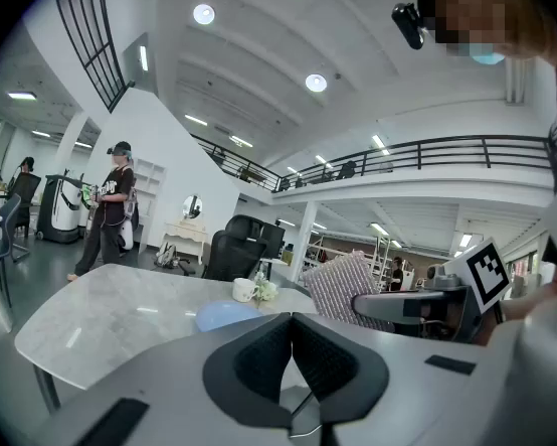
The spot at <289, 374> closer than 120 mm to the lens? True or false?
False

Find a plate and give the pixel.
<228, 315>

